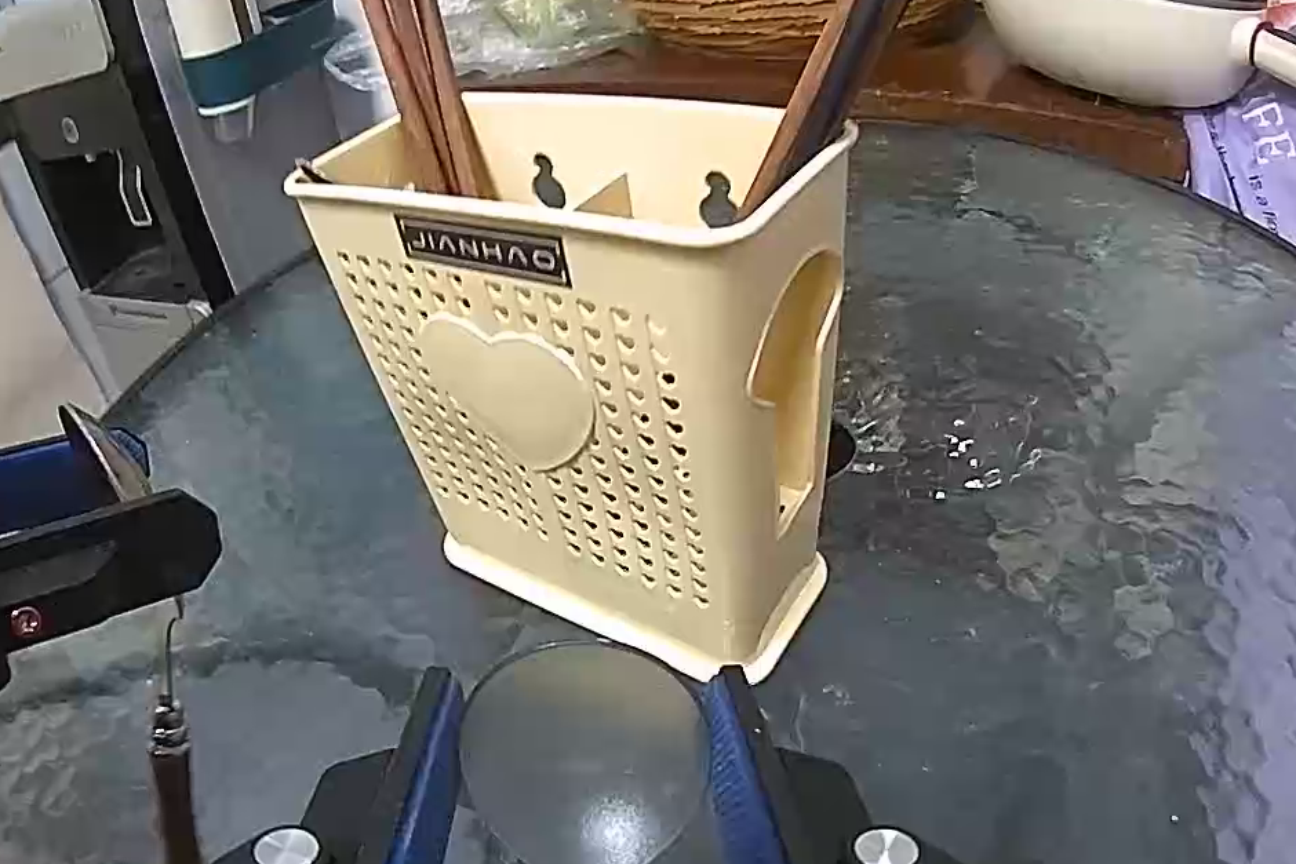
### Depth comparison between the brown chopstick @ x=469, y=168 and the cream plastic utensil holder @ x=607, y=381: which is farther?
the brown chopstick

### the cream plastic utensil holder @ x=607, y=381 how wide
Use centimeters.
about 14 cm

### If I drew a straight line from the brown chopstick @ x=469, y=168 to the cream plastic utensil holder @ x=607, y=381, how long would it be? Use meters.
about 0.11 m

